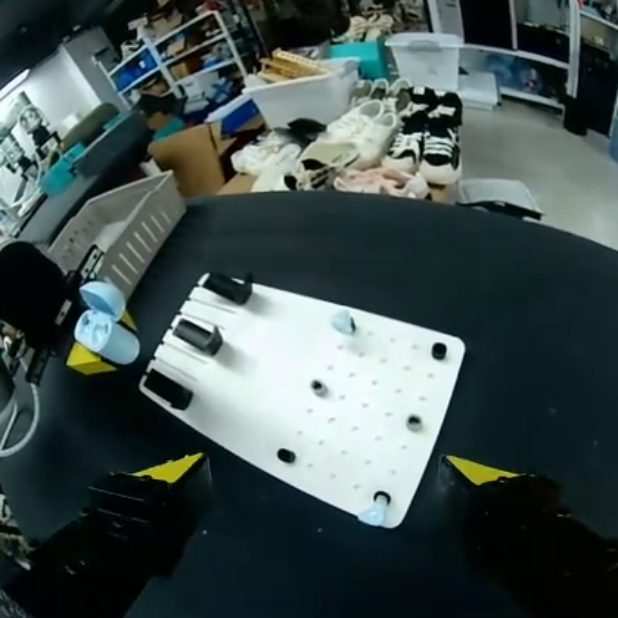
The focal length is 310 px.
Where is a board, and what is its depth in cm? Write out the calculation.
Pixel: (319, 363)
Endpoints: (265, 470), (330, 302)
Apparent size = √((330 − 265)² + (470 − 302)²) = 180 px
Actual size ≈ 15.9 cm
Depth = focal length × actual size ÷ apparent size = 310 × 15.9 ÷ 180 = 27.4 cm
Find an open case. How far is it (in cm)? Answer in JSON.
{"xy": [108, 334], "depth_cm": 15.3}
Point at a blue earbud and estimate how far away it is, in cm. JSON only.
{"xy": [373, 514], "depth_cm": 17.2}
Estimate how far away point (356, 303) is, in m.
0.292
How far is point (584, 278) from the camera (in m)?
0.240
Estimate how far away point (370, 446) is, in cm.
22.4
